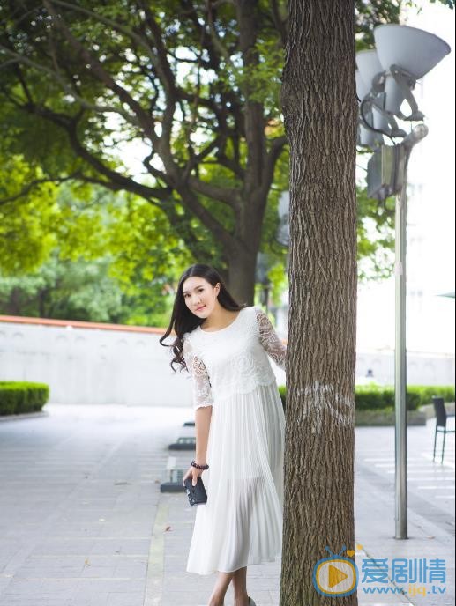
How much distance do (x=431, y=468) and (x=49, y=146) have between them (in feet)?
30.0

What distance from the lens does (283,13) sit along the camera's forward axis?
14.2 meters

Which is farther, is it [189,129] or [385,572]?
[189,129]

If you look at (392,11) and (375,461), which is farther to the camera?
(375,461)

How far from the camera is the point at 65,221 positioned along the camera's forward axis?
22781mm

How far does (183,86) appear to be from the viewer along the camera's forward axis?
54.5 feet

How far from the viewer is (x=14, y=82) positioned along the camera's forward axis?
47.9 ft

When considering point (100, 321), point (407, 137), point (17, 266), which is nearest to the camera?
point (407, 137)

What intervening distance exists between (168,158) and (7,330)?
16.2m

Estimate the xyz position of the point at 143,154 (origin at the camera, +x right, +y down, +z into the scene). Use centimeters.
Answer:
(-171, -301, 1739)

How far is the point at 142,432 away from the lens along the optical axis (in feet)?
56.5

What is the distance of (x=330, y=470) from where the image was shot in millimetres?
4059

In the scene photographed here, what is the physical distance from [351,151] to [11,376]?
2423 cm

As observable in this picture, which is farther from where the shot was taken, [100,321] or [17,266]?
[100,321]

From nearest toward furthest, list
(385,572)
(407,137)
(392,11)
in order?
(385,572)
(407,137)
(392,11)

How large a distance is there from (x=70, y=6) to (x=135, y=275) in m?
12.2

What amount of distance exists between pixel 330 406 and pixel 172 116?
8814 millimetres

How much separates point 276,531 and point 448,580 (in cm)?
174

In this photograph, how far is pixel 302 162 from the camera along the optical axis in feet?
13.7

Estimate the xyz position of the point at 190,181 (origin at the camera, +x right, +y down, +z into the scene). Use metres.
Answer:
(-0.57, -1.84, 12.97)

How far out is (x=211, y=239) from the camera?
593 inches

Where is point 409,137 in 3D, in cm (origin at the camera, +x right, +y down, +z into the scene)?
(156, -142, 737)

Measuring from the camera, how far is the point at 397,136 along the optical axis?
25.6ft
